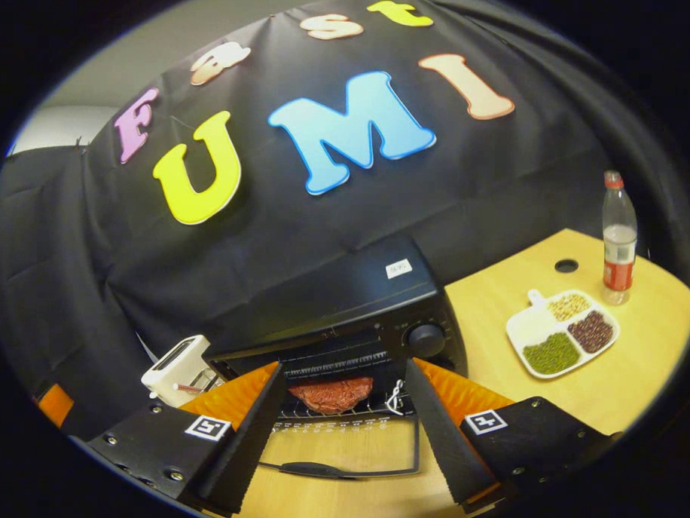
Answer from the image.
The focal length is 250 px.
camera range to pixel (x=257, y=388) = 4.2 inches
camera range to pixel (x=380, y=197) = 20.8 inches
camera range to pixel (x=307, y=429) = 10.4 inches
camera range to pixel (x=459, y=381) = 4.1 inches
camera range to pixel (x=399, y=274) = 10.9 inches
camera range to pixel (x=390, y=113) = 18.7 inches
